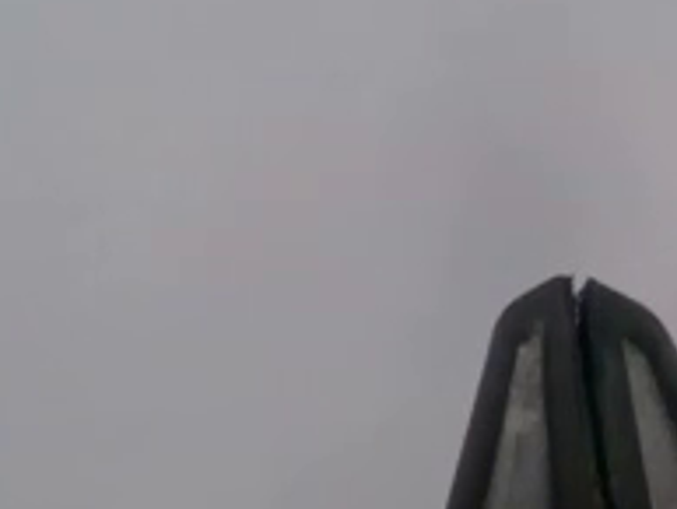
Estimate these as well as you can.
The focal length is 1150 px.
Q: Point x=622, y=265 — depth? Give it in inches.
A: Roughly 25 in.
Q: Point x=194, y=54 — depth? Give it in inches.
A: Roughly 23 in.
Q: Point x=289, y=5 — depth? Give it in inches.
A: Roughly 23 in.
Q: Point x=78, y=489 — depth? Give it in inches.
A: Roughly 30 in.
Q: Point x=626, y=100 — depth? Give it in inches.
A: Roughly 23 in.
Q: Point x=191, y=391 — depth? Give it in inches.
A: Roughly 28 in.
